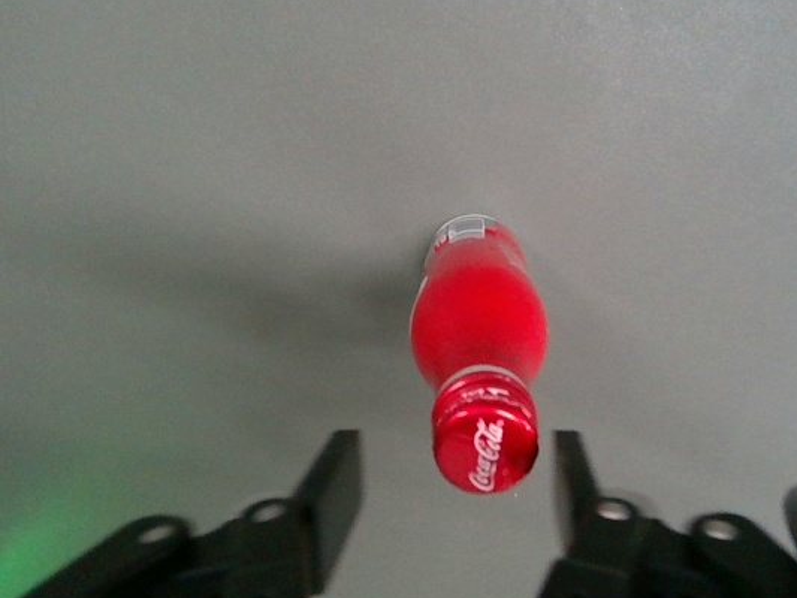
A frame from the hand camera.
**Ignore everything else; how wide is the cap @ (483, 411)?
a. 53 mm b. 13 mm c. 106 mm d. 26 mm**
d

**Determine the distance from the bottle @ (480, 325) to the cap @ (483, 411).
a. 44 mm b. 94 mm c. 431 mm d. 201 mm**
a

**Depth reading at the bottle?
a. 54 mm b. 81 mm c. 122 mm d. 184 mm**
d

